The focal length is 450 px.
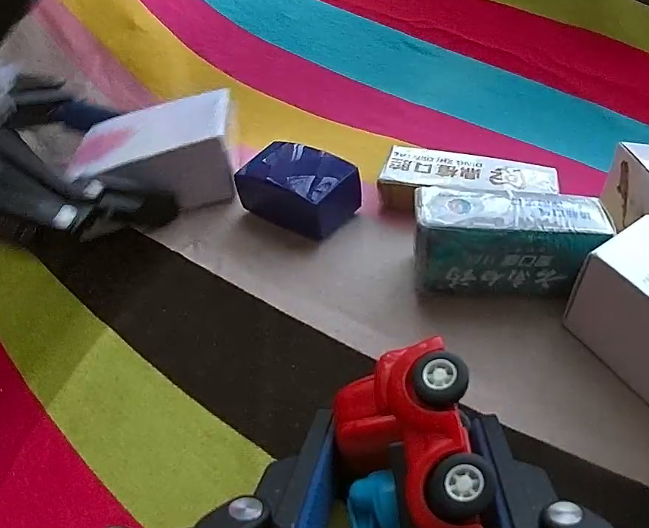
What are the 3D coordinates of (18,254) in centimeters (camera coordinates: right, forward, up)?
(-16.8, 20.5, 1.0)

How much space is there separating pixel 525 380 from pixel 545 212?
54mm

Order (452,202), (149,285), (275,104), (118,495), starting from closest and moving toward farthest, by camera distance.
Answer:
1. (118,495)
2. (452,202)
3. (149,285)
4. (275,104)

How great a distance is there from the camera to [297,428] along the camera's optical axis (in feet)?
0.399

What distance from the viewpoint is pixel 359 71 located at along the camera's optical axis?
0.927 feet

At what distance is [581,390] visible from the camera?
0.115 m

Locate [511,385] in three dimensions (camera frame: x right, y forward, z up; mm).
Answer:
(54, 121, -35)

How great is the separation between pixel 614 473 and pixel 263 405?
0.103 meters

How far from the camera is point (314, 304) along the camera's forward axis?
0.503 feet

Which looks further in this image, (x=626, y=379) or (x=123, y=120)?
(x=123, y=120)

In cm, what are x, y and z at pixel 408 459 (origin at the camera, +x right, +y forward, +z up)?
(1.8, 9.3, -4.3)

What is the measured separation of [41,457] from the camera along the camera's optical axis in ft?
0.402

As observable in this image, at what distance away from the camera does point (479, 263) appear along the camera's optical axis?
0.139m

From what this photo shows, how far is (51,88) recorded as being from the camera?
0.675 ft

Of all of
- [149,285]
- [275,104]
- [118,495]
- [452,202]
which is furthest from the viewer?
[275,104]

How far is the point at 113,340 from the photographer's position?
6.06 inches

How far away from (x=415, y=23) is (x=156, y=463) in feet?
1.057

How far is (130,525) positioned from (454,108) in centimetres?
25.1

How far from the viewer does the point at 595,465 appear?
0.321 feet

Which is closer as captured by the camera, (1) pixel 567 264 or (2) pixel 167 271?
(1) pixel 567 264

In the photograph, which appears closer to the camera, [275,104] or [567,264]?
[567,264]

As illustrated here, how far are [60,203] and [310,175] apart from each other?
0.107 m

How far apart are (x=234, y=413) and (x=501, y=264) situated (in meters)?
0.095
